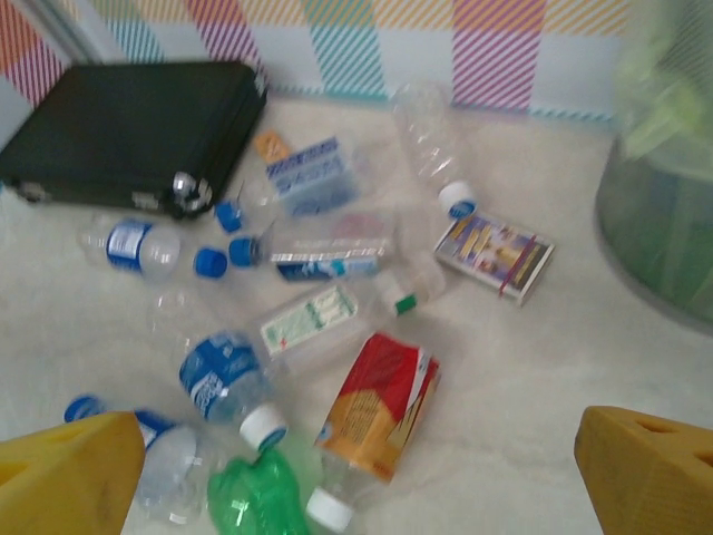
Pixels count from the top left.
If the black case near 149,138 were slid to the small printed box near 504,255, which way would it move in the image, down or up? Answer: down
Taking the small printed box near 504,255 as the fixed target, in which direction, right or left, must the black case near 149,138 travel within the frame? Answer: right
